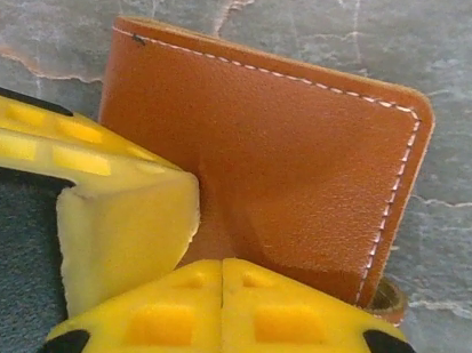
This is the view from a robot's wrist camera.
Follow the gripper's pointing line: does it get within 2 cm of the leather @ <303, 152>?
nope
Looking down the gripper's axis, how far ahead of the tips is the leather @ <303, 152>? A rough figure will do.
1 cm along the approach axis.
